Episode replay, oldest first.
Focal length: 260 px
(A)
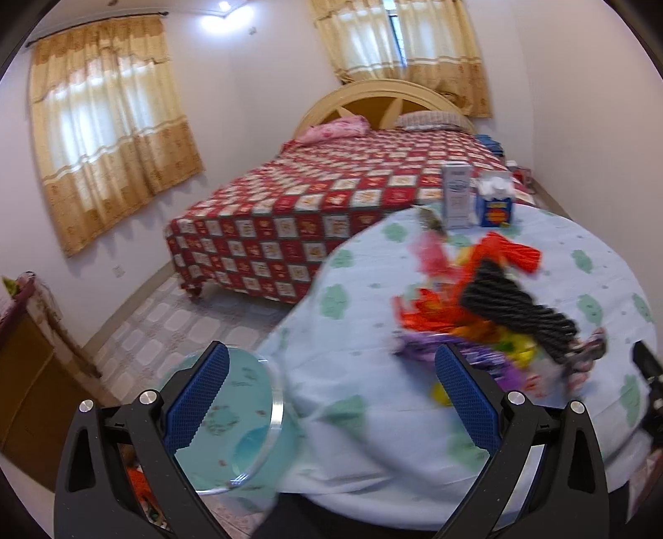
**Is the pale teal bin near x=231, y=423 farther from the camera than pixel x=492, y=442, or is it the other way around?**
the pale teal bin near x=231, y=423

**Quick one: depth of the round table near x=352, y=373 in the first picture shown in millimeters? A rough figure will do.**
252 millimetres

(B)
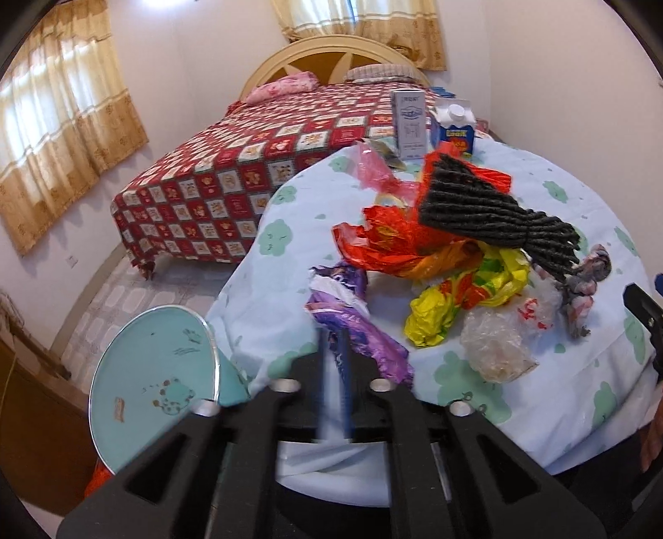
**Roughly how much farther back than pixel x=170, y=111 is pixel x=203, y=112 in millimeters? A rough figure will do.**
470 millimetres

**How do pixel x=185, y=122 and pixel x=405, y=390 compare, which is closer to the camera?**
pixel x=405, y=390

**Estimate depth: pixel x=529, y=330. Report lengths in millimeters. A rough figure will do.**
135 millimetres

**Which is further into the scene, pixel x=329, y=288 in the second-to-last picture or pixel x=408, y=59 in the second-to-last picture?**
pixel x=408, y=59 in the second-to-last picture

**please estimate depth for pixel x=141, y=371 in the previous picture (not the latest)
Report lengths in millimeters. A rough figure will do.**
1093 millimetres

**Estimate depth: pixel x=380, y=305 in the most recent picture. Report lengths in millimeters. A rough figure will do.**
203 millimetres

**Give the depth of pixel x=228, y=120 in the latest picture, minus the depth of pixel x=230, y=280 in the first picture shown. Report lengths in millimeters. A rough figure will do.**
251 millimetres

